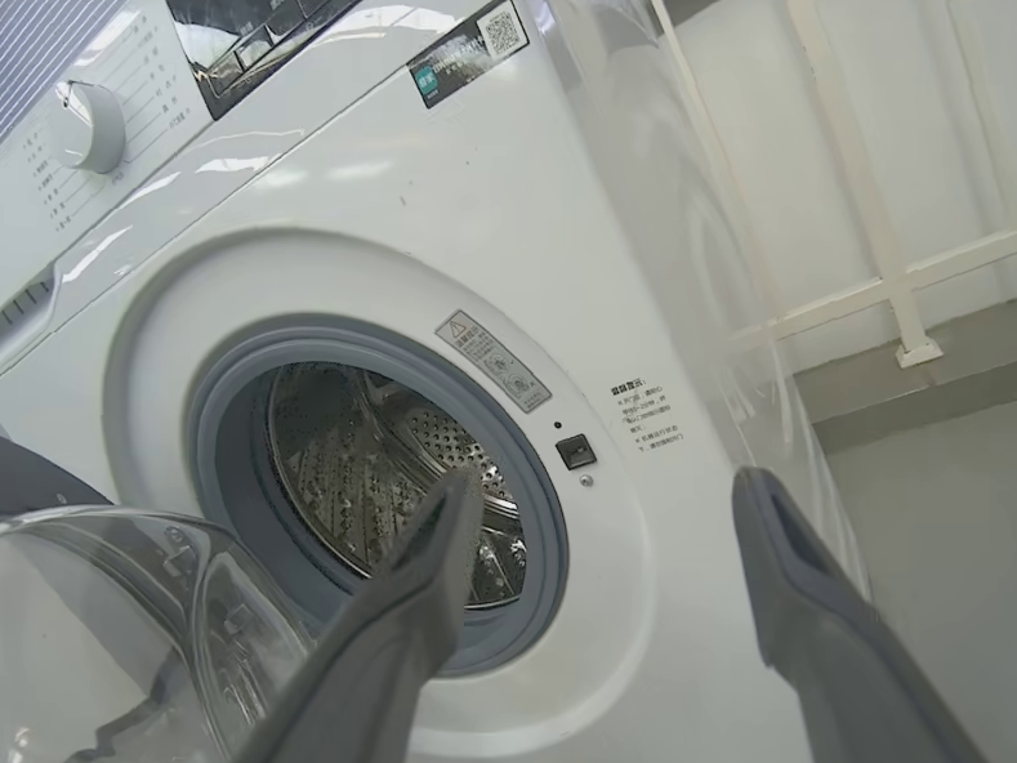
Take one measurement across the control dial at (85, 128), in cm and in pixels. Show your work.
Real span ≈ 5.5 cm
Edge pixels: (78, 170), (94, 83)
Apparent span = sqrt((94 - 78)^2 + (170 - 83)^2) = 88 px
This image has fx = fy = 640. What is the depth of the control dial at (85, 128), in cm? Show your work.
Distance from the camera = focal length * real span / apparent span = 640 * 5.5 / 88 = 40.0 cm
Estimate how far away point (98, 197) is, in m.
0.42
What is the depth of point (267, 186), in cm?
38.0
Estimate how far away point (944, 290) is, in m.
1.11
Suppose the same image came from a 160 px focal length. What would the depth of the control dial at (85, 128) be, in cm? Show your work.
Distance from the camera = focal length * real span / apparent span = 160 * 5.5 / 88 = 10.0 cm
